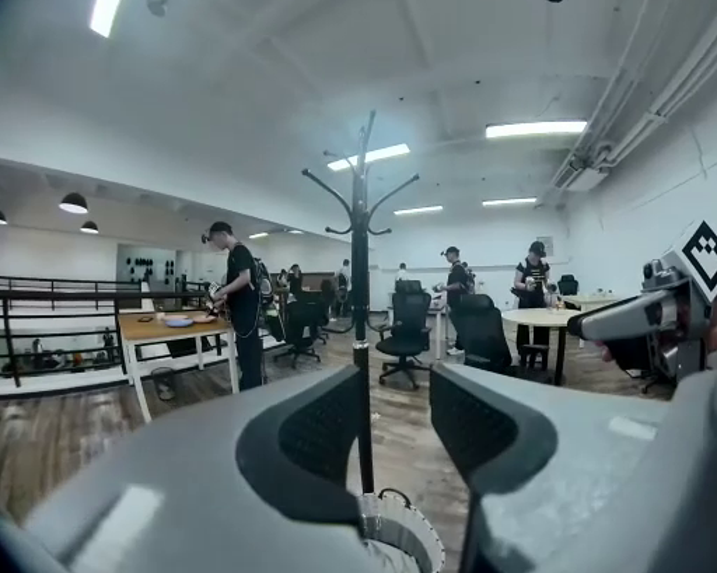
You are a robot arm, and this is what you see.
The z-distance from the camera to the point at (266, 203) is 320.6 cm.
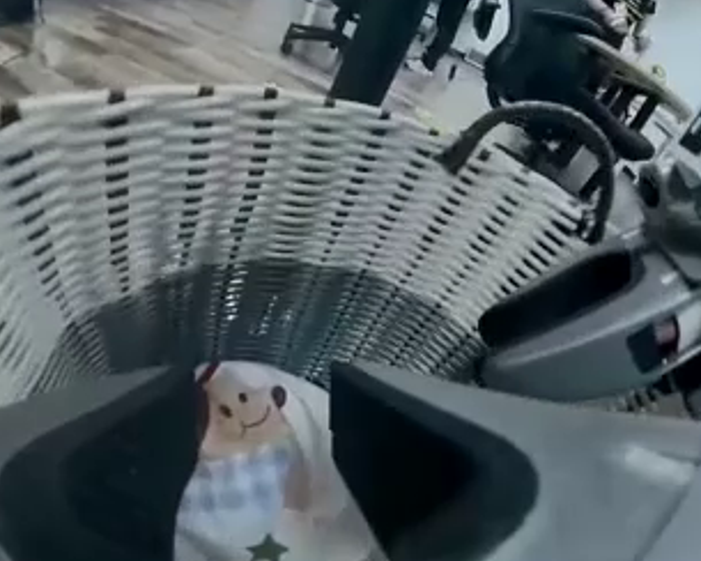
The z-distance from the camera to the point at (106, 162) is 11.5 cm.
